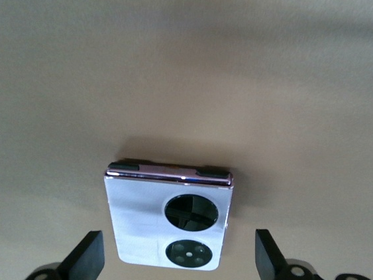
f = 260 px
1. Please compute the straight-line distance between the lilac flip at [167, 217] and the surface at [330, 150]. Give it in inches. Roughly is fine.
4
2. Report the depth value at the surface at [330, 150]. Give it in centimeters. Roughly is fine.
14
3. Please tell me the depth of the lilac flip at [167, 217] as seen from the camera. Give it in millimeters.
159
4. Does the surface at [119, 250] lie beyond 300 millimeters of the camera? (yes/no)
No
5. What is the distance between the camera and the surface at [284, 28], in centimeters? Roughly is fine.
11
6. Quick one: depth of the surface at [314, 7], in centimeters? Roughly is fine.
10
